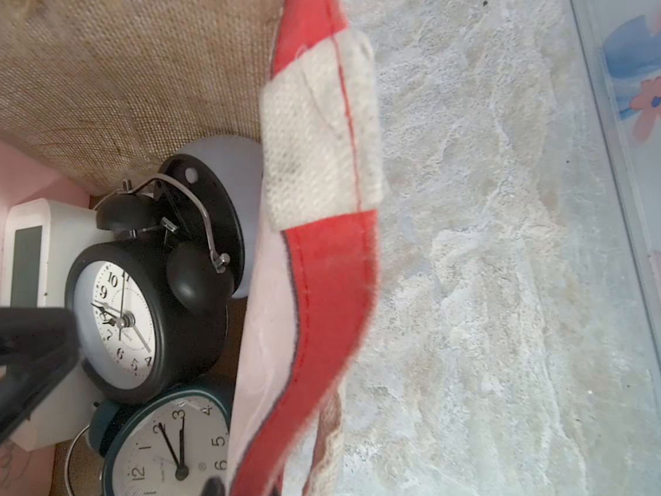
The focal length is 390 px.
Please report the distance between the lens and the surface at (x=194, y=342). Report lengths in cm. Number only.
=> 20.1
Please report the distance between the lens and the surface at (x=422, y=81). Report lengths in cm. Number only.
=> 38.6
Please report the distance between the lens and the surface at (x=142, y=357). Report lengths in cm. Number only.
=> 19.6
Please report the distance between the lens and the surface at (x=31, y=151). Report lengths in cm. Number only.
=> 22.1
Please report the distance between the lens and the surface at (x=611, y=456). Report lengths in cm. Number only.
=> 33.8
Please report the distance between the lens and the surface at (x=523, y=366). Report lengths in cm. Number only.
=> 34.3
